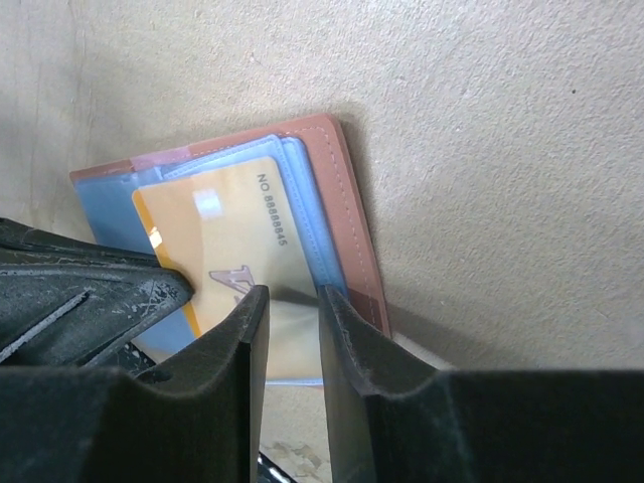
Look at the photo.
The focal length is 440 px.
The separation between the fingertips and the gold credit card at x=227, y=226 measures 0.032 m.
